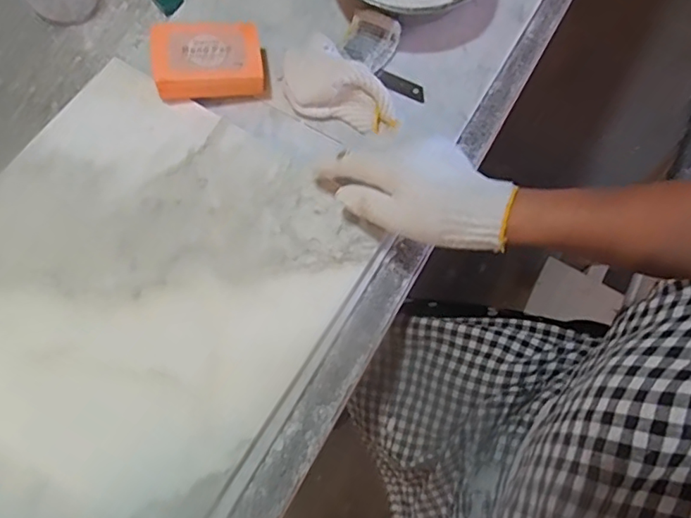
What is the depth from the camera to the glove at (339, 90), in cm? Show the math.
Edges: (288, 53), (394, 128)
Physical size parallel to the image plane ≈ 11.8 cm
Size in pixels = √((394 - 288)² + (128 - 53)²) = 130 px
Focal length ≈ 560 px
Depth = focal length × physical size / size in pixels = 560 × 11.8 / 130 = 50.8 cm
